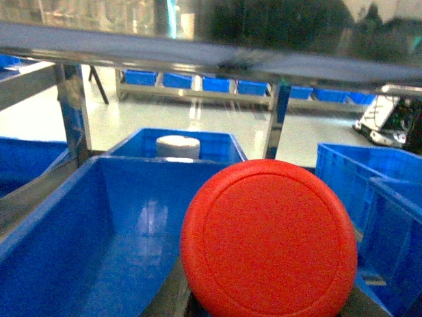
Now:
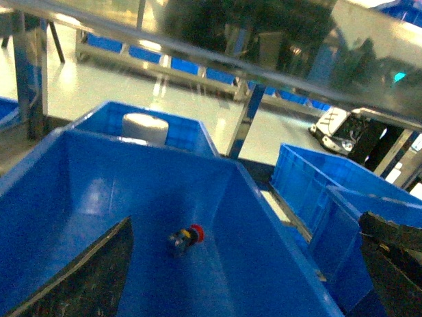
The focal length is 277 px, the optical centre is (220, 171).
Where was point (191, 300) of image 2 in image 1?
hidden
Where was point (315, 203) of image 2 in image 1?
[362, 199]
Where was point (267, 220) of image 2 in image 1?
hidden
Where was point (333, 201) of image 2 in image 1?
[379, 194]
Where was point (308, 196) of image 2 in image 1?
[354, 193]
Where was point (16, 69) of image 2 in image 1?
[62, 113]
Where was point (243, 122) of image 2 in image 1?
[274, 129]
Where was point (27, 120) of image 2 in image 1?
[76, 157]
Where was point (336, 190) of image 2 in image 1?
[381, 181]
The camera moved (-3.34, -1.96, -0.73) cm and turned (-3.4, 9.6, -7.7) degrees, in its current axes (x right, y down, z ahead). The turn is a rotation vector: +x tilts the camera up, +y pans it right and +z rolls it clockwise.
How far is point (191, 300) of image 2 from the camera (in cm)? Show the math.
Match in image 1: hidden, so can't triangulate
Depth by eye ≈ 44.4 cm
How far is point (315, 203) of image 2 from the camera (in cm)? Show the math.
Match in image 1: (362, 199)
Lens distortion: small
Without the rotation = (362, 199) rotated by (3.4, -9.6, 7.7) degrees = (304, 196)
Disparity in x = 304 - 315 = -11 px
Pixels from centre = 304 - 220 = 84 px
Depth = (focal length × move right - pixels from centre × move ahead) / disparity = (277 × (-3.34) - 84 × (-0.73)) / (-11) = (-925.18 - (-61.32)) / (-11) = -863.86 / (-11) = 78.5 cm
